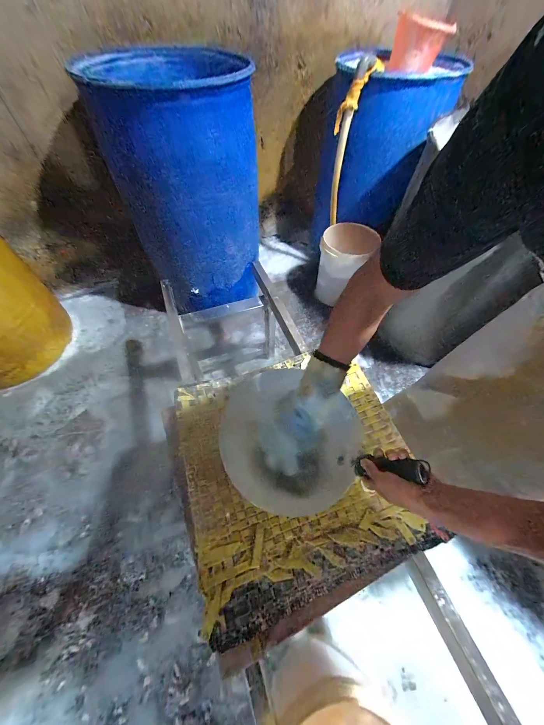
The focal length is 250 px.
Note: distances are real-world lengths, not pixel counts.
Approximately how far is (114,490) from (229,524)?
71.4cm

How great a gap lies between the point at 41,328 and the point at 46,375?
0.741 ft

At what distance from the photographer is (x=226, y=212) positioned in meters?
1.082

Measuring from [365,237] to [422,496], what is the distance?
53.15 inches

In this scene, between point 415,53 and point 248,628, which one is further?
point 415,53

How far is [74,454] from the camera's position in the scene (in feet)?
3.290

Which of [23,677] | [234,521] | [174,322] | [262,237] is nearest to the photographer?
[234,521]

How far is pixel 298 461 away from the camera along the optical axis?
1.818ft

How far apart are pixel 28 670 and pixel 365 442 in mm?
1146

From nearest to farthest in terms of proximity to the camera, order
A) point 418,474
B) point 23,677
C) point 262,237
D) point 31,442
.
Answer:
point 418,474 → point 23,677 → point 31,442 → point 262,237

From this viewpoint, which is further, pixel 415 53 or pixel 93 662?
pixel 415 53

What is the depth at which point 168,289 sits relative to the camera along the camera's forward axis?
1.169 meters

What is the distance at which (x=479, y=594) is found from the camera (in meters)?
0.821

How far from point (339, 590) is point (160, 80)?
1251mm

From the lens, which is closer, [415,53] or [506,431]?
[506,431]

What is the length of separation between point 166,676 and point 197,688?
0.092m

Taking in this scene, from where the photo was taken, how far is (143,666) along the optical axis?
2.336 feet

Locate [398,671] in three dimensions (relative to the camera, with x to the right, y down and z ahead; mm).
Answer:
(374, 912, 726)

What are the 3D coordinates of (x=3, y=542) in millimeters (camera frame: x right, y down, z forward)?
(-913, 612, 837)

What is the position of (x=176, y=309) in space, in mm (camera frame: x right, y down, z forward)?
(-502, -280, 1300)

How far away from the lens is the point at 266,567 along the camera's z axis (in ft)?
1.509

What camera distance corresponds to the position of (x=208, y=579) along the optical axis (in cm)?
42.9

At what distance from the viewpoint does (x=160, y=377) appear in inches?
49.28
